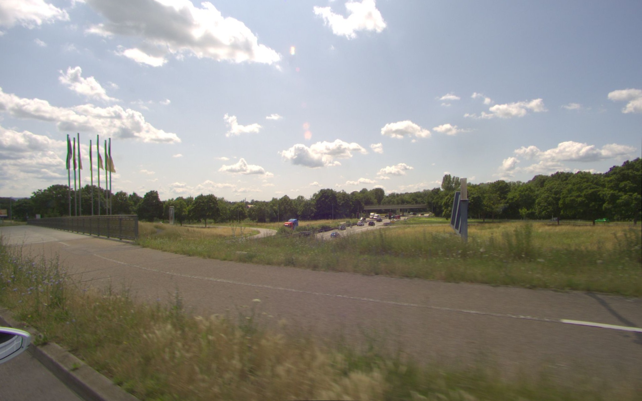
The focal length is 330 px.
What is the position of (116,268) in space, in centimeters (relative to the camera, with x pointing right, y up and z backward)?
(-493, -142, -790)

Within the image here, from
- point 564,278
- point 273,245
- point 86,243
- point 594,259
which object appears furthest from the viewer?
point 86,243

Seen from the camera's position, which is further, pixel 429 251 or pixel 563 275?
pixel 429 251

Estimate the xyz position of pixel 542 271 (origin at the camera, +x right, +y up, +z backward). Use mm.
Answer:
(4393, -1236, -6509)

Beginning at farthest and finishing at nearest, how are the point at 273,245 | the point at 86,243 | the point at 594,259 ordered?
the point at 86,243, the point at 273,245, the point at 594,259

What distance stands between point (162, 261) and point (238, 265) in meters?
2.33

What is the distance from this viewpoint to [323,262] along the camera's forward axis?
7566 millimetres

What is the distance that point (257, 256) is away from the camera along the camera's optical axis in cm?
839

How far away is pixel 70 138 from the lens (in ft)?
252

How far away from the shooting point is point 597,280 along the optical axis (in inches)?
227

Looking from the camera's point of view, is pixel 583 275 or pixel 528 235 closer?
pixel 583 275

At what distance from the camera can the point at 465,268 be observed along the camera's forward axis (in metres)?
6.53

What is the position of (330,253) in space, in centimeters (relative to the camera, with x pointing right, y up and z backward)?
(24, -125, -907)

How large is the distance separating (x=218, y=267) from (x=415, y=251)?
447cm

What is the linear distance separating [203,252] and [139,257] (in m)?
1.85

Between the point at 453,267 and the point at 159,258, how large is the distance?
24.8 ft

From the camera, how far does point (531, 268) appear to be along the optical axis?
21.4ft

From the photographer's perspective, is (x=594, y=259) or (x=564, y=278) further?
(x=594, y=259)

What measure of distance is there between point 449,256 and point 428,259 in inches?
26.2

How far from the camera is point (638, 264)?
6.90 metres

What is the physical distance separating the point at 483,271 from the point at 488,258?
3.08 feet

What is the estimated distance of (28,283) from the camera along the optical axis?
5.61 meters

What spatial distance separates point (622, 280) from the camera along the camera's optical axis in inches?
215
